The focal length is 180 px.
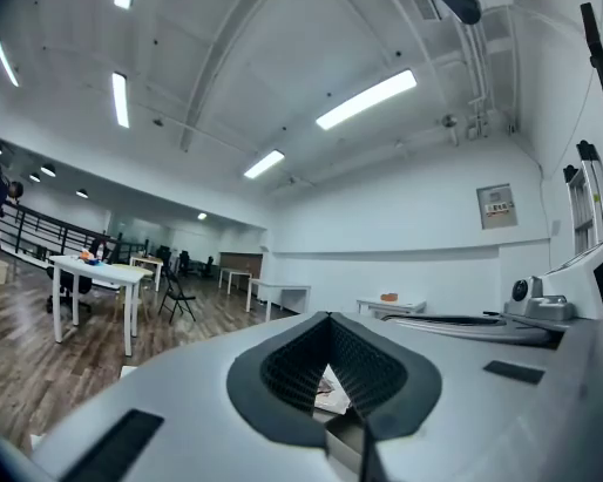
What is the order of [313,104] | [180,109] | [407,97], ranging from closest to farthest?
[407,97] → [313,104] → [180,109]

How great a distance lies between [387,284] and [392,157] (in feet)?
7.106

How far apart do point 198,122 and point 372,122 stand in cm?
319.1

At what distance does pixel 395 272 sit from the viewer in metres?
2.450

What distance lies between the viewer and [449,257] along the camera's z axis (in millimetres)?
1876

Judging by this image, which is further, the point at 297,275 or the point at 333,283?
the point at 297,275

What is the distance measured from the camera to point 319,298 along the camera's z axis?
11.603ft

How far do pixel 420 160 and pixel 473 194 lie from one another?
0.994 meters

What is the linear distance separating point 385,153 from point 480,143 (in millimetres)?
1516

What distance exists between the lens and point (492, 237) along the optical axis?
4.675 feet

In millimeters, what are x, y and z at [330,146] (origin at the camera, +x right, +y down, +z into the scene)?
(499, -1755, 2976)

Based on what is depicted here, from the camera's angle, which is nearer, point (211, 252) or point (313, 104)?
point (313, 104)

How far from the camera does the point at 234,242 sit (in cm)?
653.1

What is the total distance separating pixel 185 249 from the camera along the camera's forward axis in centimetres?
598.5

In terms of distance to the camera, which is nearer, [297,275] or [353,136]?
[353,136]

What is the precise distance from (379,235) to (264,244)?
10.923 ft

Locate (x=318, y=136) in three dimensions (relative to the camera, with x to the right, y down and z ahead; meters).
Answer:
(0.263, -1.839, 2.816)

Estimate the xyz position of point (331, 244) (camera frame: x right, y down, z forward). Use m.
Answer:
(0.580, 0.072, 3.433)

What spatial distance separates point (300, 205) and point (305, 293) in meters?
2.115

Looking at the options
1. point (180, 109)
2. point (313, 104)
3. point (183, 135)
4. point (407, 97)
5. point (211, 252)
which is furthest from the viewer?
point (211, 252)

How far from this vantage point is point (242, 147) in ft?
11.596

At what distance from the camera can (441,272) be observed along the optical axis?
6.353 feet

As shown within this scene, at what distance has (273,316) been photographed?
3.706 metres
